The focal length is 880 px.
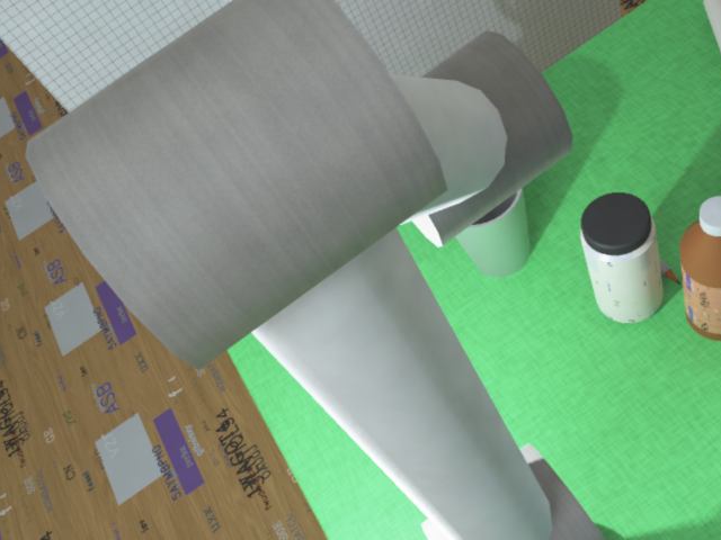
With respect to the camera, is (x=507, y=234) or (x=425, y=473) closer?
(x=425, y=473)

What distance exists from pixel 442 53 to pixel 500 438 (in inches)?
39.57

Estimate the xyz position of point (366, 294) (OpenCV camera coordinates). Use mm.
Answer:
(2, 8, 290)

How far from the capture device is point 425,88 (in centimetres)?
37.2

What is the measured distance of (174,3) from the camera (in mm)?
1087

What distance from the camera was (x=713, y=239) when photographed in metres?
0.695

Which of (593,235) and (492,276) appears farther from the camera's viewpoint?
(492,276)

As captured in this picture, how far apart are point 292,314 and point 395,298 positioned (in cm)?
4.1

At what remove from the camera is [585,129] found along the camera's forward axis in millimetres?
979

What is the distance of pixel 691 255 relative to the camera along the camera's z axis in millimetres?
718

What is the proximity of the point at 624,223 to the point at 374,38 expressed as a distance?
0.636 meters

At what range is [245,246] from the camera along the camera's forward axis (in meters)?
0.237

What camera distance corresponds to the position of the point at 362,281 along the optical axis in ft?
0.934

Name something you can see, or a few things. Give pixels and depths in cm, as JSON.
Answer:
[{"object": "jar", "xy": [622, 257], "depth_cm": 74.3}, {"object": "bottle", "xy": [717, 270], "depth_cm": 70.6}]

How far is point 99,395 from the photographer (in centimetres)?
182.2

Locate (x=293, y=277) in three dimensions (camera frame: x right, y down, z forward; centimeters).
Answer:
(-1.9, 0.2, 25.2)

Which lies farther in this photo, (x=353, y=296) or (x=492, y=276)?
(x=492, y=276)

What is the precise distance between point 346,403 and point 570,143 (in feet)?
0.734
